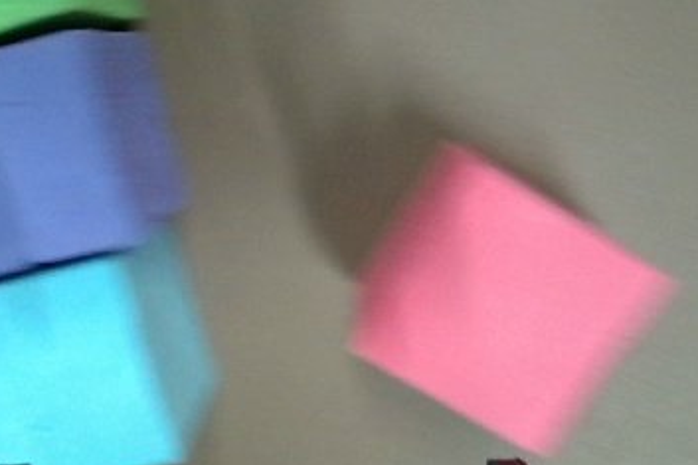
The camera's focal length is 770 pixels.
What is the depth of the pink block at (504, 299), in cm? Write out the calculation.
Real span ≈ 6.0 cm
Edges: (440, 401), (561, 211)
Span in the image = √((561 - 440)² + (401 - 211)²) = 225 px
Distance = focal length × real span / span in the image = 770 × 6.0 / 225 = 20.5 cm
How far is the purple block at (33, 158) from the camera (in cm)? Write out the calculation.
Real span ≈ 5.8 cm
Edges: (6, 45), (59, 260)
Span in the image = √((59 - 6)² + (260 - 45)²) = 221 px
Distance = focal length × real span / span in the image = 770 × 5.8 / 221 = 20.2 cm
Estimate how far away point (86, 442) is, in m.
0.212
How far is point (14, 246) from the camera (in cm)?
20.6
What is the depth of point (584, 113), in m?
0.251
